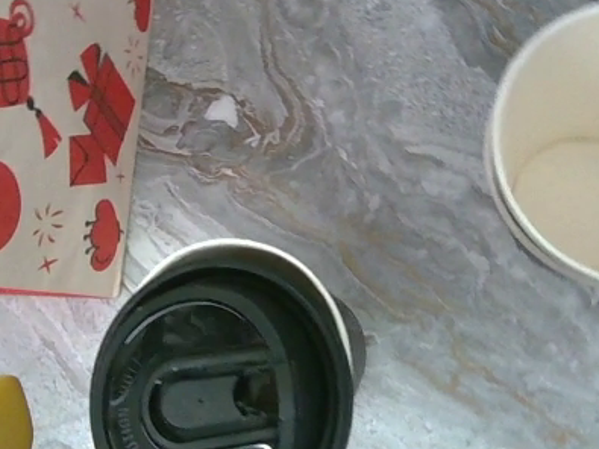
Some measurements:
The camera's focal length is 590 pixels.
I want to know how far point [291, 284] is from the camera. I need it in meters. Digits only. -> 0.194
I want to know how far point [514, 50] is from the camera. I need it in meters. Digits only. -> 0.304
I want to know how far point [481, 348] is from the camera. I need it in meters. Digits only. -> 0.287
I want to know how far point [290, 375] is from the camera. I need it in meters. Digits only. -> 0.171
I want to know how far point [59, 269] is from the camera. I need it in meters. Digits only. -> 0.291
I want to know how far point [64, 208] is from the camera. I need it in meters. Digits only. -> 0.287
